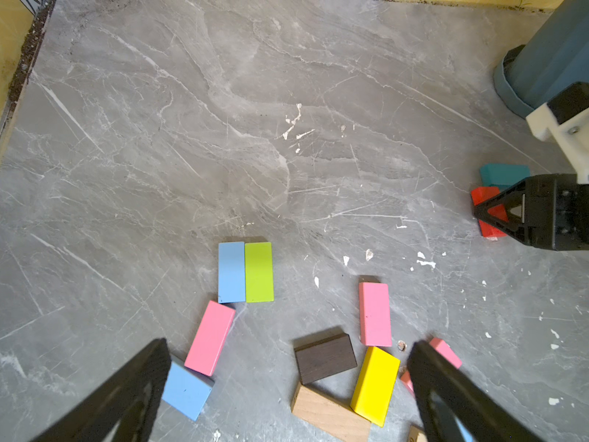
For my depth test, please say which of the point at 428,105 and the point at 324,319 is the farther object.
=> The point at 428,105.
For my depth test, please say which of the point at 577,359 and the point at 447,424 is the farther object.
=> The point at 577,359.
For my depth test, please say which of the point at 306,45 and the point at 101,177 is the farther object.
=> The point at 306,45.
depth from camera for the point at 463,169
Measure in cm.
=> 36 cm.
How far does the point at 306,45 sit from the point at 428,105, in cm?
=> 21 cm.
What's the 3D distance the point at 577,359 to the point at 324,319, in cm?
=> 30 cm.
